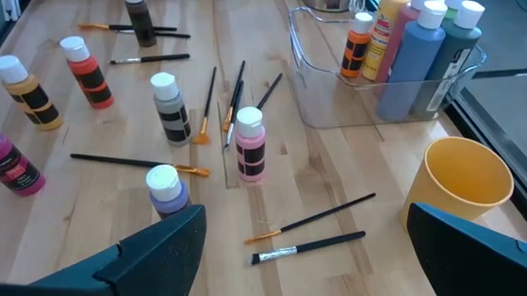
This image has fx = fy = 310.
Say the depth of the red bottle near (83, 64).
(A) 39.9 centimetres
(B) 87.4 centimetres
Answer:
A
How far should I advance the hand so its fingertips are level with the pink bottle near (251, 128)?
(A) 21.5 centimetres
(B) 8.0 centimetres
(C) 13.1 centimetres
Answer:
A
left or right to line up w/ the pink bottle near (251, 128)?
(A) left
(B) right
Answer:
A
to reach the grey-labelled bottle near (169, 102) the gripper should move how much each direction in its frame
(A) right 14.8 centimetres, up 0.1 centimetres, forward 26.9 centimetres
(B) left 14.8 centimetres, up 0.1 centimetres, forward 26.9 centimetres
Answer:
B
